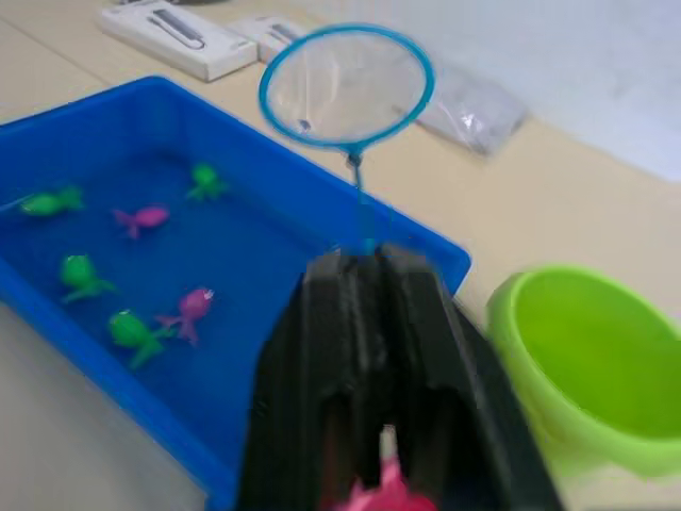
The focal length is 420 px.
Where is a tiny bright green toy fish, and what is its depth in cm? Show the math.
Position in the image: (209, 186)
Opposite edges: (193, 180), (228, 187)
Size in pixels = √((228 - 193)² + (187 - 180)²) = 36 px
Actual size ≈ 2.9 cm
Depth = focal length × actual size / size in pixels = 420 × 2.9 / 36 = 33.8 cm
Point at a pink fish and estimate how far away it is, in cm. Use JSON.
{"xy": [150, 217], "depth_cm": 29.7}
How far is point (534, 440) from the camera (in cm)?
6.0
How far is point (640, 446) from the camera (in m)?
0.161
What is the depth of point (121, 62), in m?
0.482
